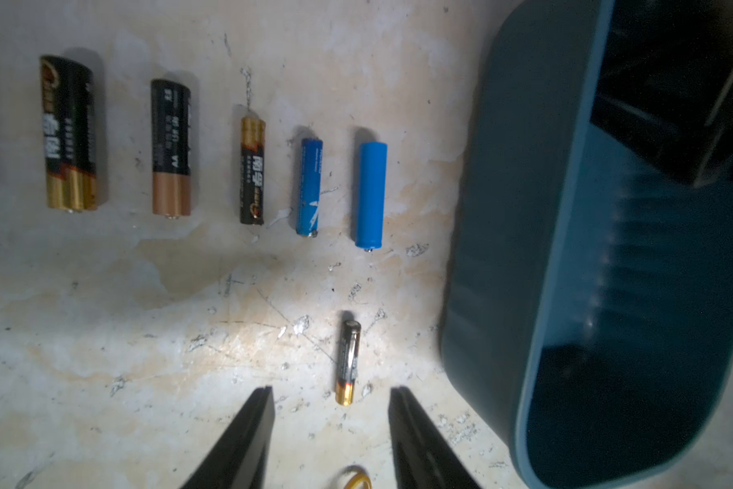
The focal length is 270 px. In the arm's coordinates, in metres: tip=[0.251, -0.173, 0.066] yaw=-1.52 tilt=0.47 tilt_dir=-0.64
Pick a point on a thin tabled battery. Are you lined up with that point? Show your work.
Thin tabled battery: pixel (349, 360)
Where the gripper would land: (307, 333)
Offset right in the picture ≈ 0.020 m
Offset up in the picture ≈ -0.014 m
Picture right, in the arm's axes = (cos(yaw), sin(yaw)) = (cos(-1.52), sin(-1.52)) = (0.051, -0.999)
Picture up, in the arm's axes = (-sin(yaw), cos(yaw)) = (0.999, 0.051)
Move = offset right × picture right + offset up × picture up = 0.020 × (0.051, -0.999) + (-0.014) × (0.999, 0.051) = (-0.013, -0.021) m
New position = tip + move = (0.251, -0.173) + (-0.013, -0.021) = (0.238, -0.194) m
Length of the move = √((-0.013)² + (-0.021)²) = 0.025 m
Lined up (within 0.02 m)? 0.025 ≥ 0.02, so no
